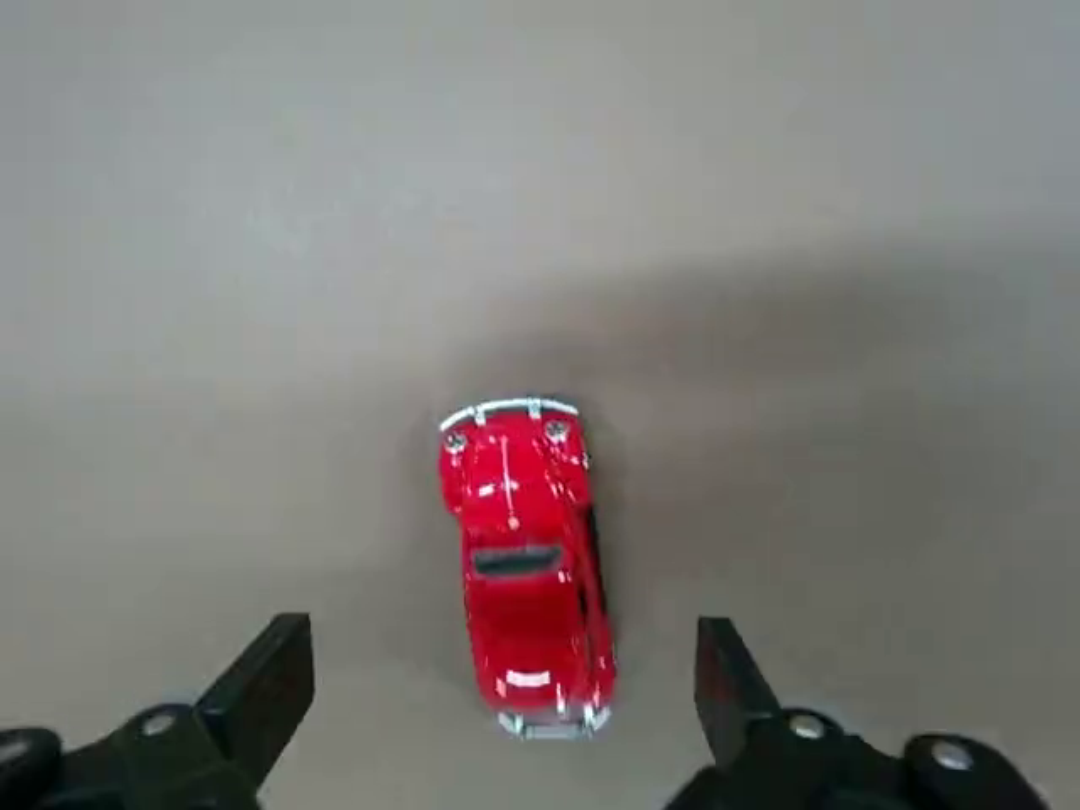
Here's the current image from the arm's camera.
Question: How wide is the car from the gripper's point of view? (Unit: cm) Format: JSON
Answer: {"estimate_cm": 4.2}

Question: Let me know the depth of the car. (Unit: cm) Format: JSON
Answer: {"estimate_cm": 18.6}

